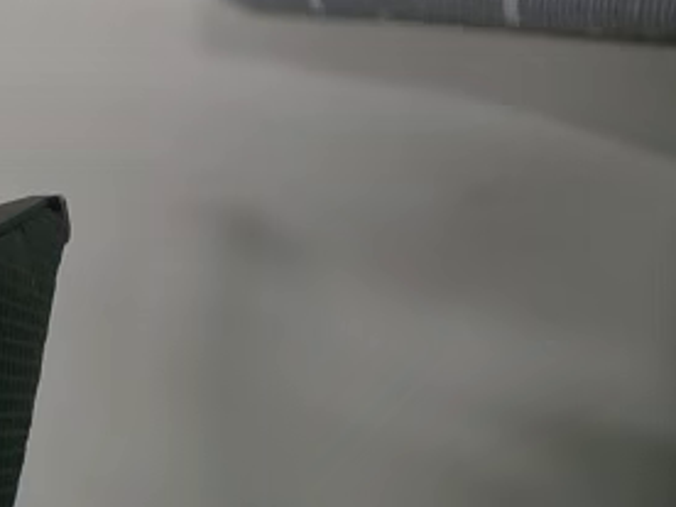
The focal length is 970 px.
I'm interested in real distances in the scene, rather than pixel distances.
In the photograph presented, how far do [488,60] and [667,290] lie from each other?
0.038 meters

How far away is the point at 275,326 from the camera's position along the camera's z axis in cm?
13.1

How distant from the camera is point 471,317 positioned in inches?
4.63

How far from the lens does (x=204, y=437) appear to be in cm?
13.0

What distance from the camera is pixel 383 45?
0.136 metres

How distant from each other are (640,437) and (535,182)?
31mm

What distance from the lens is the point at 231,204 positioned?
14.3 centimetres

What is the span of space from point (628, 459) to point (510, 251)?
27mm

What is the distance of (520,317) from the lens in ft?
0.374

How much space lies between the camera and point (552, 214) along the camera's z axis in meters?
0.115

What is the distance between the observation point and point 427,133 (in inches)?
5.02

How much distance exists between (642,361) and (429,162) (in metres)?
0.037

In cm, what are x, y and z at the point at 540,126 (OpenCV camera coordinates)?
(2.5, -1.6, 11.8)

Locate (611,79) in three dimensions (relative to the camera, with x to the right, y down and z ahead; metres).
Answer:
(0.032, -0.021, 0.114)

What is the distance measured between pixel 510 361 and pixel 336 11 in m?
0.059

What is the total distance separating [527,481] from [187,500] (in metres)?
0.045

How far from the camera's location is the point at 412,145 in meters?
0.128

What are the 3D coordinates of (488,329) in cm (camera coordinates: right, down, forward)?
(1.8, 0.9, 11.6)
